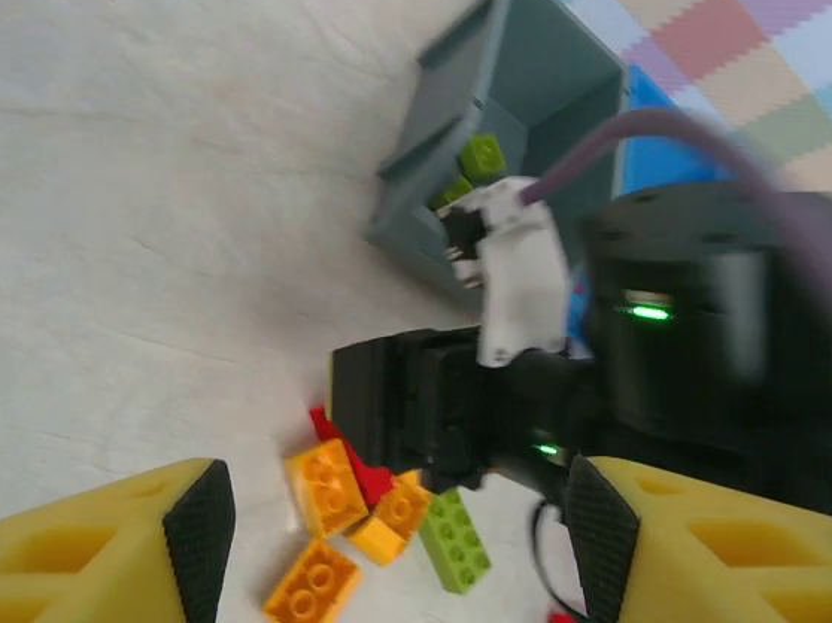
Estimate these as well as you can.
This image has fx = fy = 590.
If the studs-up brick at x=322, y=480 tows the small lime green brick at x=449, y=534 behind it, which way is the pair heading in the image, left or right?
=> left
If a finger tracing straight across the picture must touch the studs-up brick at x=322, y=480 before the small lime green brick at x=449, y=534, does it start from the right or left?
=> left
